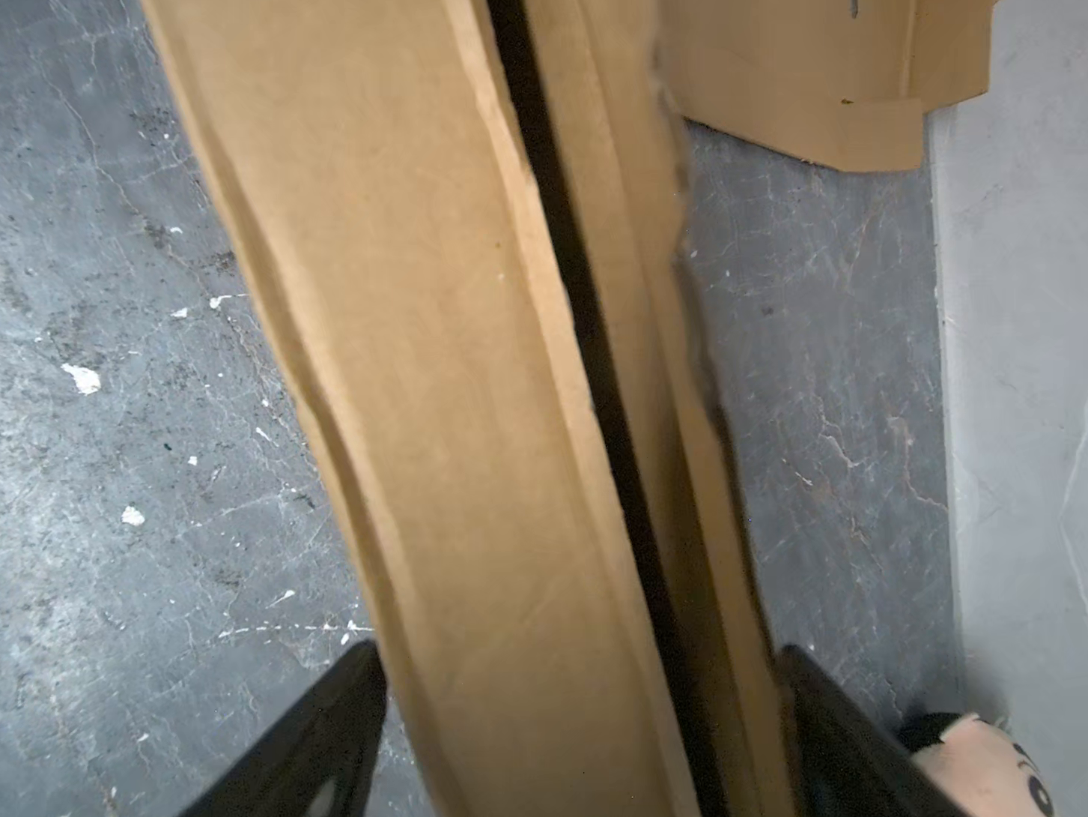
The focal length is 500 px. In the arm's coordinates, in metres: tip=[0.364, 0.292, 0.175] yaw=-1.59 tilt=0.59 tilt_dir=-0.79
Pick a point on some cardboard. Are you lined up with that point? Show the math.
Cardboard: at (826, 29)
Going straight down, the gripper lands at: (427, 472)
Error right in the picture: about 0.257 m
Error up in the picture: about 0.250 m
Picture right, in the arm's axes = (cos(yaw), sin(yaw)) = (cos(-1.59), sin(-1.59)) = (-0.019, -1.000)
Picture up, in the arm's axes = (-sin(yaw), cos(yaw)) = (1.000, -0.019)
Move = error right * picture right + error up * picture up = 0.257 * (-0.019, -1.000) + 0.250 * (1.000, -0.019) = (0.245, -0.262) m
Target = tip + move = (0.364, 0.292) + (0.245, -0.262) = (0.609, 0.030) m
Distance to move = sqrt(0.245^2 + (-0.262)^2) = 0.359 m
Lined up (within 0.02 m)? 0.359 >= 0.02, so no
